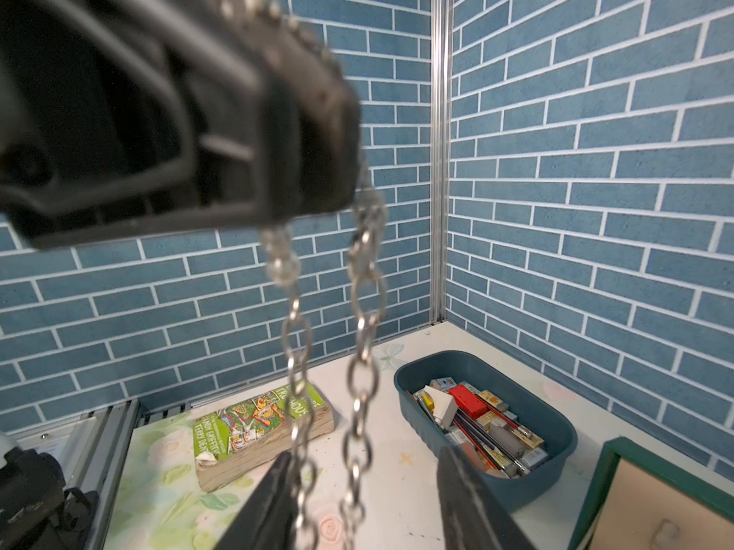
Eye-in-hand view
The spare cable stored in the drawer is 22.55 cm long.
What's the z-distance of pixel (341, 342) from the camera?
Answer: 77.3 cm
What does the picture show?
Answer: A gripper with hanging metal chains is above a floral-patterned surface holding a thick green book and a bin of small items, with blue brick-patterned walls behind.
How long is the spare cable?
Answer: 22.55 cm
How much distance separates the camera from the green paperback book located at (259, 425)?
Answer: 46.9 cm
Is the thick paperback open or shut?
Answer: The thick paperback is shut.
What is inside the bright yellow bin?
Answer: The bin is actually dark blue-teal, and it holds a jumble of small items such as little boxes and pens.
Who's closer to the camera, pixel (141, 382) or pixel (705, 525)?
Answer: pixel (705, 525)
